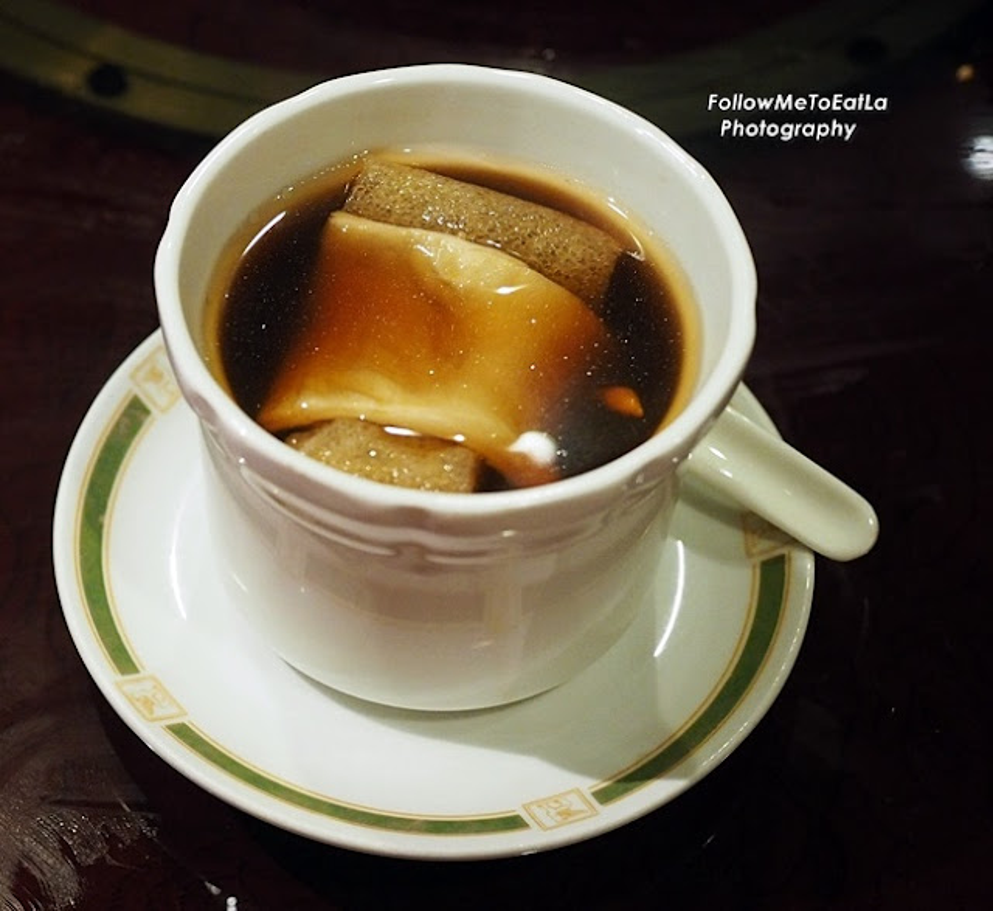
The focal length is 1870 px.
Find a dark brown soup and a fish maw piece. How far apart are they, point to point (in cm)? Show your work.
Dark brown soup: pixel (581, 419), depth ≈ 32.3 cm
Fish maw piece: pixel (435, 343), depth ≈ 32.6 cm
Offset in the image plane ≈ 2.9 cm
Depth offset = 32.6 - 32.3 = 0.3 cm
Straight-line distance = √(offset in the image plane² + depth offset²) = √(2.9² + 0.3²) = 2.9 cm
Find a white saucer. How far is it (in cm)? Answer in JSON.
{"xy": [390, 750], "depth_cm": 32.4}
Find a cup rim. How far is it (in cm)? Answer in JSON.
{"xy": [447, 502], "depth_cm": 27.4}
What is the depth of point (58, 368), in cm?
39.6
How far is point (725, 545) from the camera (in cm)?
35.7
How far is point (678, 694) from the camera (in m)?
0.33
